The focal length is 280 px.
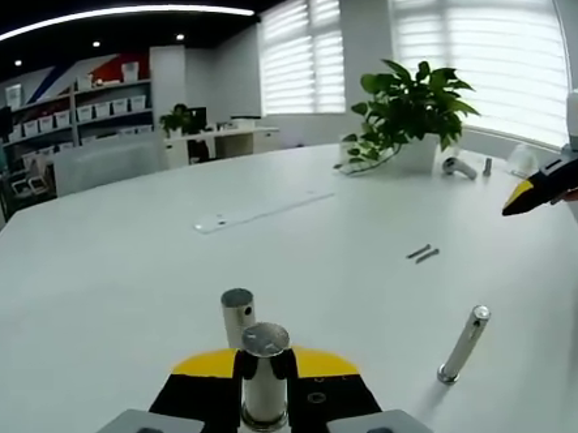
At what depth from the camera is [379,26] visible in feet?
7.449

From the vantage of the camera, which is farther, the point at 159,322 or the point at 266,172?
the point at 266,172

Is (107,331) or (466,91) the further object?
(466,91)

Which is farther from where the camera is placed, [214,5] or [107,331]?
[214,5]

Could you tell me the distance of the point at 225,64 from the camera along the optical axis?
15.545 ft

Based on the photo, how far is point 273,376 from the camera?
0.324 feet

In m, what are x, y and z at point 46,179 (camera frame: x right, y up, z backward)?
(-3.700, 0.636, -3.003)

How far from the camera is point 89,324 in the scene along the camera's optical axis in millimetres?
199

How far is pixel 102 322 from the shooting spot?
205 mm

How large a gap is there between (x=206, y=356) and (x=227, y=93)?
215.52 inches

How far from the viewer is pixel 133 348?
0.181 meters

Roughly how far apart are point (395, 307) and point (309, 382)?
7.52 inches

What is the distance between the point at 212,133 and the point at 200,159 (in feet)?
2.136

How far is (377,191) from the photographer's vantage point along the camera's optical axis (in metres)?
0.599

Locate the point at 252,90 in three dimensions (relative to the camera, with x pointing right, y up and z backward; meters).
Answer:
(-0.572, 2.124, -4.279)

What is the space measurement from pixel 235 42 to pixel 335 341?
17.750 feet

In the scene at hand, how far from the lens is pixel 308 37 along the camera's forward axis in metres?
3.102
